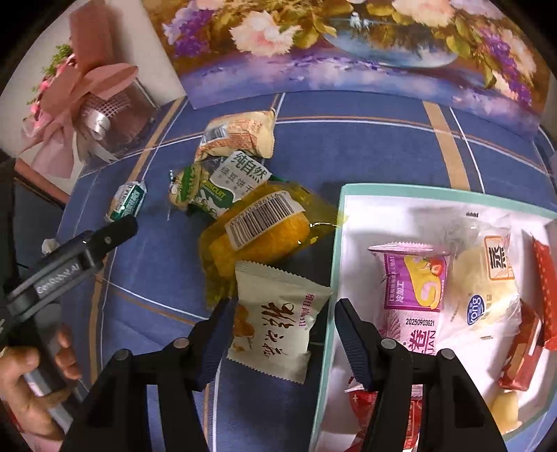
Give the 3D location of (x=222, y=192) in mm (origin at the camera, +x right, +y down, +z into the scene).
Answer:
(-49, -43, 169)

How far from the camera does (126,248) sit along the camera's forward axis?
225mm

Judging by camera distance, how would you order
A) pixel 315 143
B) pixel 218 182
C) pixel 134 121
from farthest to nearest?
pixel 134 121 > pixel 315 143 > pixel 218 182

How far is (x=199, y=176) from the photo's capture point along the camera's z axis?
0.198 meters

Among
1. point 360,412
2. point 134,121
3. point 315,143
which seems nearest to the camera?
point 360,412

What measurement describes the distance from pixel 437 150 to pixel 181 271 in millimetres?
290

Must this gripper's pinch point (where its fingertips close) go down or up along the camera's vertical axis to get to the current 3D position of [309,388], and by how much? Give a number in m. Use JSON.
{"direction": "down", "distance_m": 0.072}

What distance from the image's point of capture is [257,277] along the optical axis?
0.129 m

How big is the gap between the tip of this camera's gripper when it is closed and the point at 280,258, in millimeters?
30

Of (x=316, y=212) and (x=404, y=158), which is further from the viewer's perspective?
(x=404, y=158)

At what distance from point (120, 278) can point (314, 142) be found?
282 mm

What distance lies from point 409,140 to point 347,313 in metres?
0.192

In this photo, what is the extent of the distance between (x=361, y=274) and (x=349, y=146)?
12.6 cm

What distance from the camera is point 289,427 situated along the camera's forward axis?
0.409ft

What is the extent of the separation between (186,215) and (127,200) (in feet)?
0.329

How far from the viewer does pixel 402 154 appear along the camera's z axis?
0.567ft

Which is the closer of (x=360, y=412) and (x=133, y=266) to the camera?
(x=360, y=412)

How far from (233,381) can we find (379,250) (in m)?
0.152

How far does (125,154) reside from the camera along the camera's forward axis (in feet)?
1.035

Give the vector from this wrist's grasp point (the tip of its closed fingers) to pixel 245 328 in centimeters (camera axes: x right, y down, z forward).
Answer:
(-2.5, 2.0, 0.5)

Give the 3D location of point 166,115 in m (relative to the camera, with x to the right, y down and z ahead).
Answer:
(-0.227, -0.254, 0.319)

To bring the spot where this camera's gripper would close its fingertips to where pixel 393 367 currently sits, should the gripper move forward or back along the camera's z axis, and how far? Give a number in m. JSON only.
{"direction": "back", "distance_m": 0.071}

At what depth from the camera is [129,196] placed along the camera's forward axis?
0.220 meters

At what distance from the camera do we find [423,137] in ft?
0.568

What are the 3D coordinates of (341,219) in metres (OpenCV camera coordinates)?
(0.039, -0.016, 0.136)

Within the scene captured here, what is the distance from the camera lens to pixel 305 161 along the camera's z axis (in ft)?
0.640

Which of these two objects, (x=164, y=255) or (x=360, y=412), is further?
(x=164, y=255)
